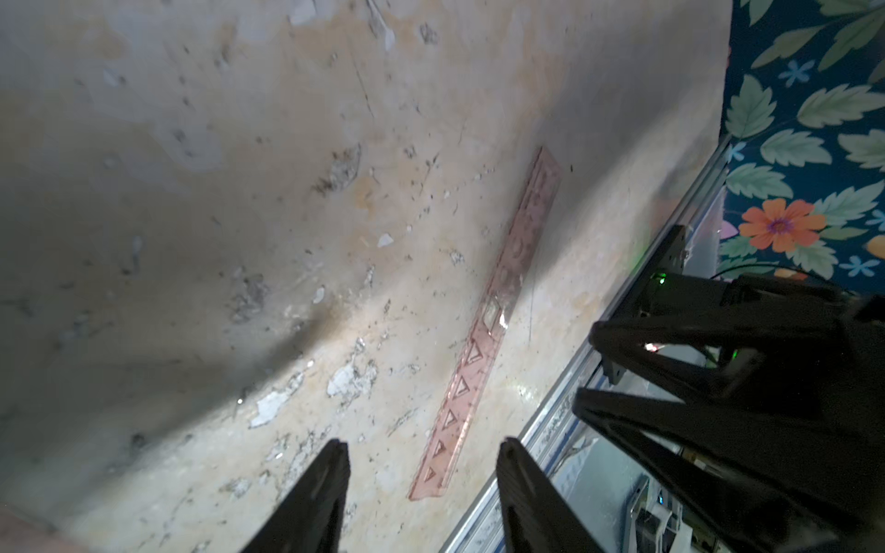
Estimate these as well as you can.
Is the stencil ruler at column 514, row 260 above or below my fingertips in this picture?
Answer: Above.
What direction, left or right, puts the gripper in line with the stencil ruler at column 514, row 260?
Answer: Right.
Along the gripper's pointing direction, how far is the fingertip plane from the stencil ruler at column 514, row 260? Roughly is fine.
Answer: About 12cm.
